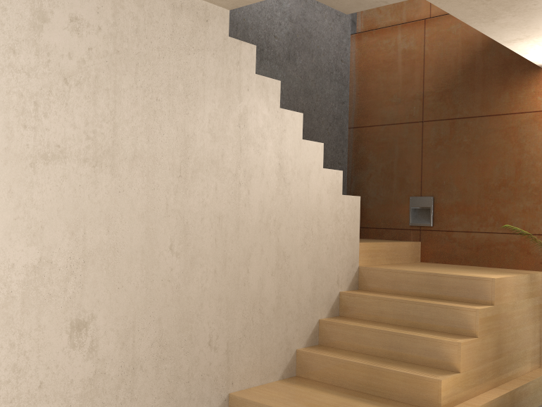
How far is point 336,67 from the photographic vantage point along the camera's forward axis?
601cm

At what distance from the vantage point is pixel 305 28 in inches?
222

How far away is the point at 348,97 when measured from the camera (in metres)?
6.18

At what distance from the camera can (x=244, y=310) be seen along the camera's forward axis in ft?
12.8

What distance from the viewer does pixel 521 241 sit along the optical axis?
16.6 feet

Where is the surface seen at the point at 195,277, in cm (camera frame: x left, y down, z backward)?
(43, 42, -357)

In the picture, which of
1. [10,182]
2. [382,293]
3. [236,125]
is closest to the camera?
[10,182]

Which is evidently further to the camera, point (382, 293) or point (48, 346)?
point (382, 293)

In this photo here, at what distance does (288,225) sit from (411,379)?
123 cm

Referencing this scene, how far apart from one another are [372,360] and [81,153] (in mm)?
2252

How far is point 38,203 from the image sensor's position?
2.83 m

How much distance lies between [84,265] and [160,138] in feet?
2.65

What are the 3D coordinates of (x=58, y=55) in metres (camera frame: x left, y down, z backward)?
(1.00, -0.70, -2.90)

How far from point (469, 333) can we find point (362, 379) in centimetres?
74

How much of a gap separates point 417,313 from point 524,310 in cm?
90

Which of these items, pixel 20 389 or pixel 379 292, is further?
pixel 379 292

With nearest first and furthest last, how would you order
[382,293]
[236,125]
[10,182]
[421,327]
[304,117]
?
[10,182], [236,125], [421,327], [382,293], [304,117]

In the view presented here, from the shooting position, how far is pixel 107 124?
10.2 ft

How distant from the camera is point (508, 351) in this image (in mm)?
4368

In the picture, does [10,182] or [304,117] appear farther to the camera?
[304,117]

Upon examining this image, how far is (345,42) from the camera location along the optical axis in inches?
241

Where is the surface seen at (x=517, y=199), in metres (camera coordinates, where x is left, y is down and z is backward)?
(-1.97, -0.03, -5.10)

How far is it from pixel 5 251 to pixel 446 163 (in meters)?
3.92
